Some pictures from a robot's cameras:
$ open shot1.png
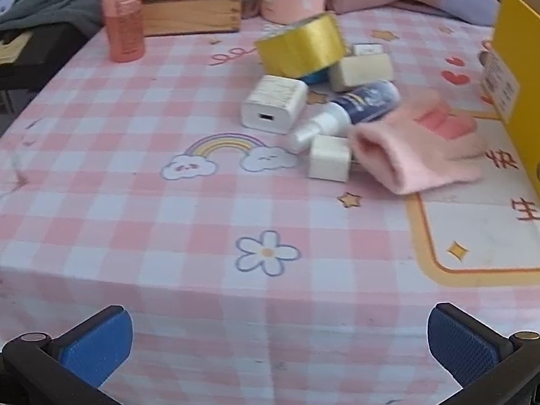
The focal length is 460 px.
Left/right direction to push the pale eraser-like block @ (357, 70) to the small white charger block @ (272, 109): left.
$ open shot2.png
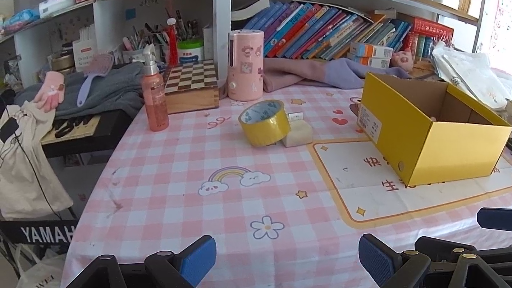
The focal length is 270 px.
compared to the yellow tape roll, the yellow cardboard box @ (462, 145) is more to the right in this shot.
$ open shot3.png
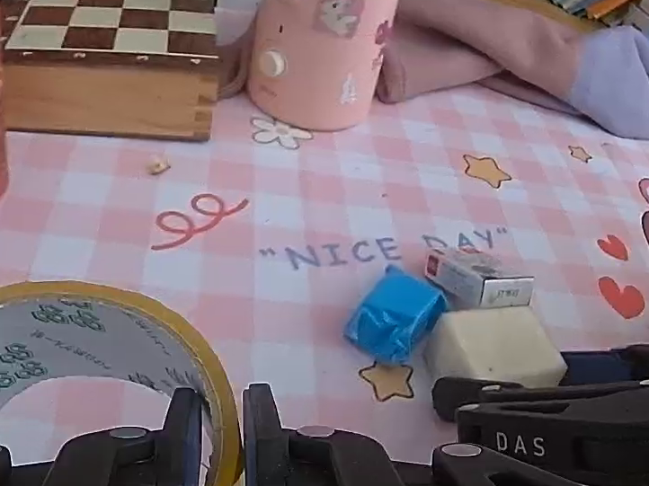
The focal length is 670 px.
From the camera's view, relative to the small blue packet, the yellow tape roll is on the left.
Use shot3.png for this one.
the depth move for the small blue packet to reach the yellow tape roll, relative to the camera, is closer
